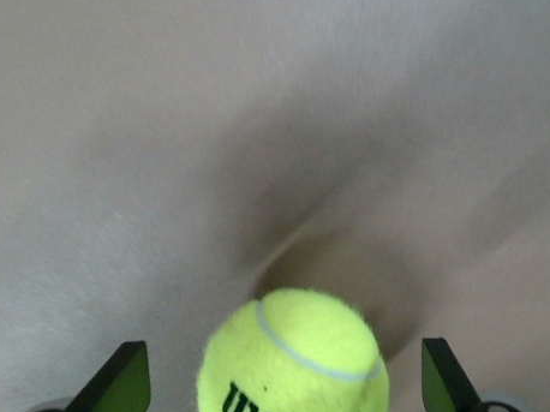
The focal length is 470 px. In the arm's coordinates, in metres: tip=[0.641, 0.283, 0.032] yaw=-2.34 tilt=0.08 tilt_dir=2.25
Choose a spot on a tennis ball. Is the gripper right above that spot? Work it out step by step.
Tennis ball: at (293, 377)
Spot straight below the gripper: (285, 347)
Error right in the image ≈ 0.004 m
Error up in the image ≈ -0.001 m
Image right, in the arm's axes = (cos(yaw), sin(yaw)) = (cos(-2.34), sin(-2.34)) = (-0.696, -0.718)
Image up, in the arm's axes = (-sin(yaw), cos(yaw)) = (0.718, -0.696)
Move = error right × image right + error up × image up = 0.004 × (-0.696, -0.718) + (-0.001) × (0.718, -0.696) = (-0.004, -0.002) m
New position = tip + move = (0.641, 0.283) + (-0.004, -0.002) = (0.637, 0.281) m
Distance to move = √((-0.004)² + (-0.002)²) = 0.004 m
Lined up (within 0.02 m)? 0.004 < 0.02, so yes
